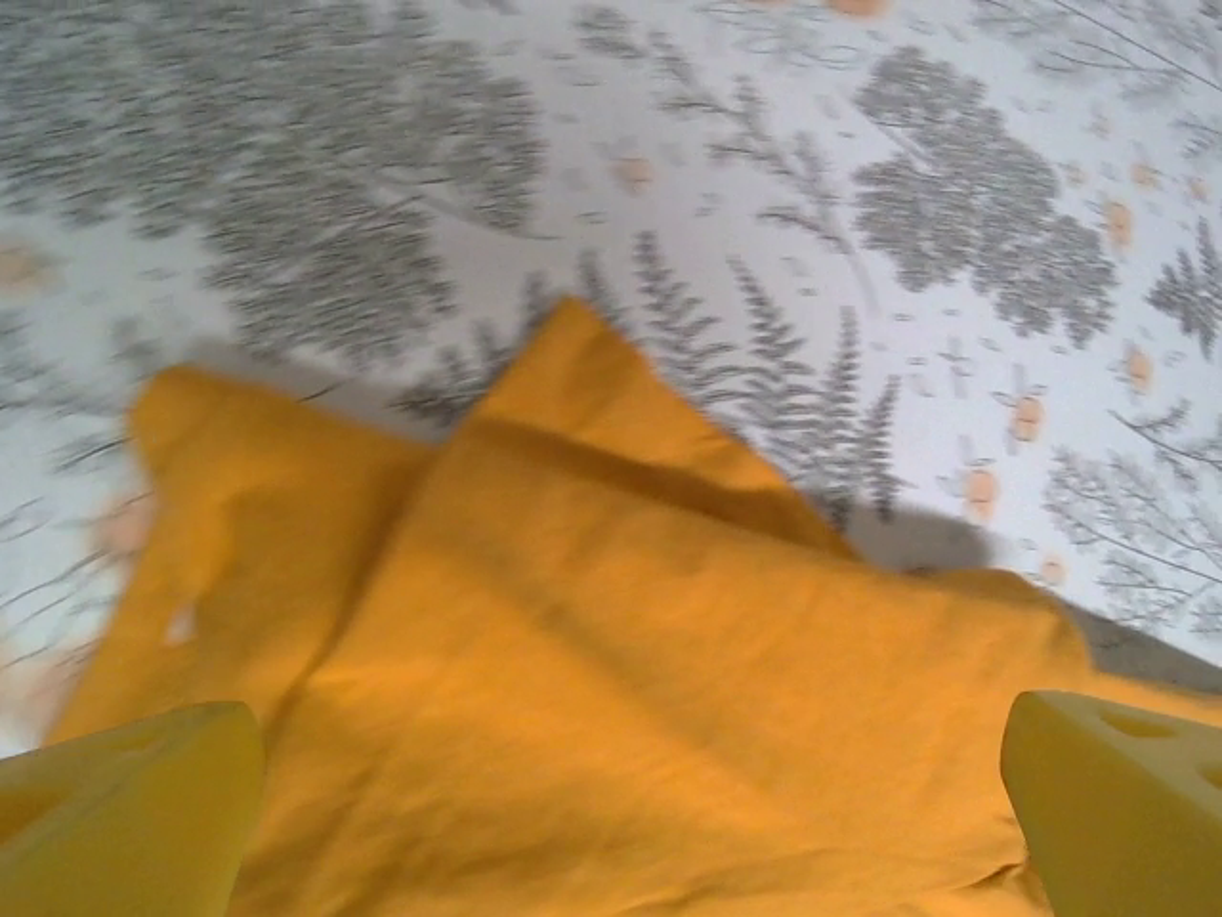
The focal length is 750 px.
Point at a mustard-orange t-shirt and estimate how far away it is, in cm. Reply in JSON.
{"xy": [631, 633], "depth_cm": 17.6}
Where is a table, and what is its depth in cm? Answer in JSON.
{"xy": [858, 190], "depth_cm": 25.0}
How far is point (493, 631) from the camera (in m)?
0.16
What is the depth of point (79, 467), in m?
0.17
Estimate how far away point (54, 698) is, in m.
0.16
